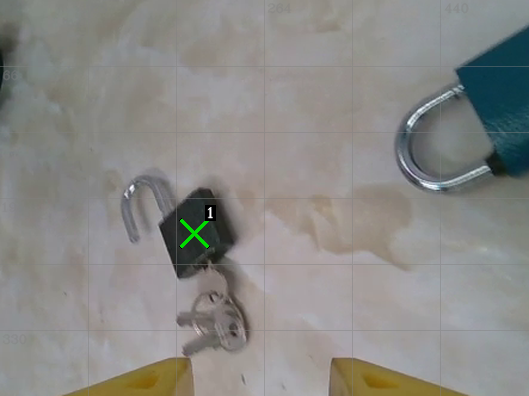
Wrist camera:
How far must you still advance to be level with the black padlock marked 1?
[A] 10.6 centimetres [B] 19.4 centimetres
[A] 10.6 centimetres
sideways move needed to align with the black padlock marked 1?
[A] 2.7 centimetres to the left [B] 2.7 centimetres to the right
[A] 2.7 centimetres to the left
